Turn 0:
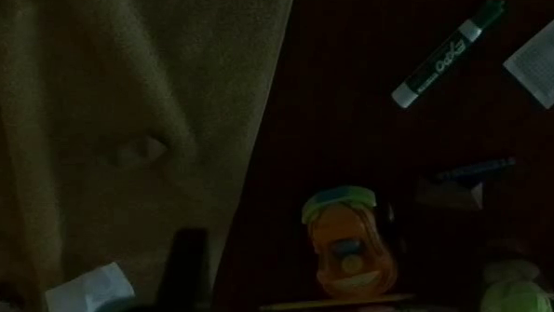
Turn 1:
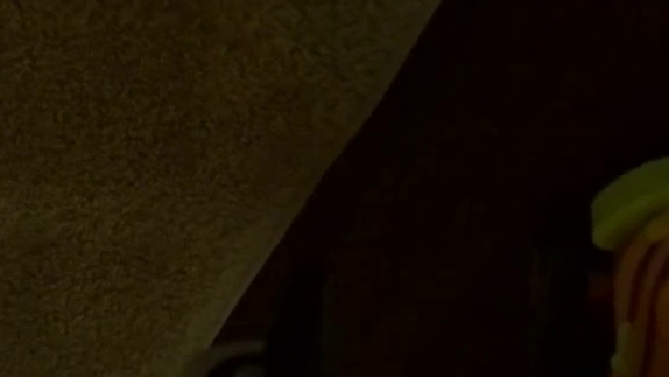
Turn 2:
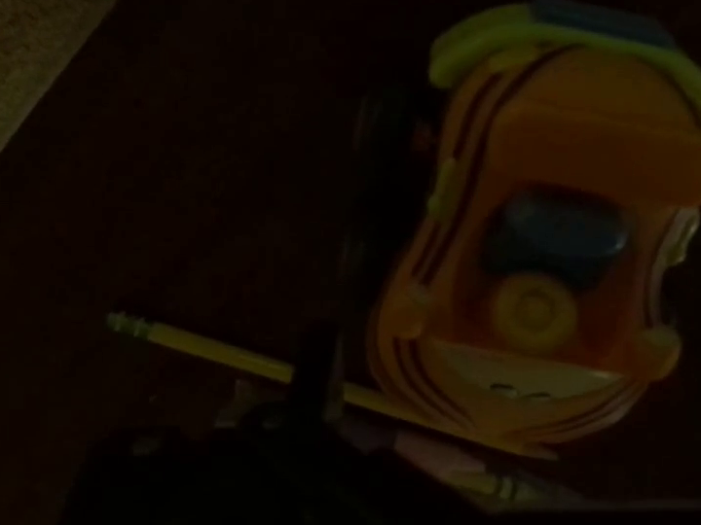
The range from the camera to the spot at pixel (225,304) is 0.247 metres.
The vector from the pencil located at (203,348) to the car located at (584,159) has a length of 0.156 metres.
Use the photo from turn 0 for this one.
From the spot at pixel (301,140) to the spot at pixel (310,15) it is 0.123 metres.
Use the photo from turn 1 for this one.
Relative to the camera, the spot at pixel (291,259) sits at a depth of 0.268 metres.
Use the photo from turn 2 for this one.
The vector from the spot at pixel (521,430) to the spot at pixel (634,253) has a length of 0.058 metres.
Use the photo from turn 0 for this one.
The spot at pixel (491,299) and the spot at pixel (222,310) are 0.295 metres apart.
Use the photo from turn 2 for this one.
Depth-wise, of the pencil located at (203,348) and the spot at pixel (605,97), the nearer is the spot at pixel (605,97).
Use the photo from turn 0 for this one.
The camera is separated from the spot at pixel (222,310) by 0.769 metres.
